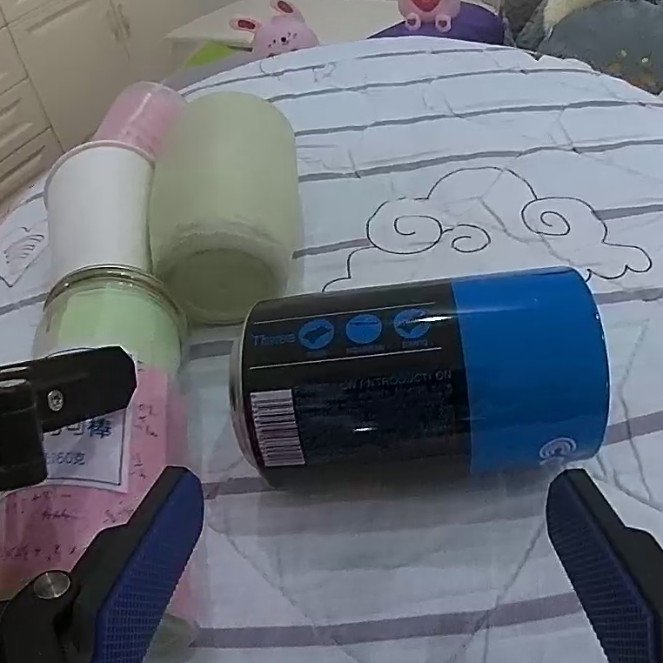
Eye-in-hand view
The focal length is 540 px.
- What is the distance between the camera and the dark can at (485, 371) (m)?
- 0.145 meters.
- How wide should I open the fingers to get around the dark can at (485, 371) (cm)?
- 5.2 centimeters.
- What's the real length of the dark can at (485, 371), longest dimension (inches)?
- 4.3 inches.
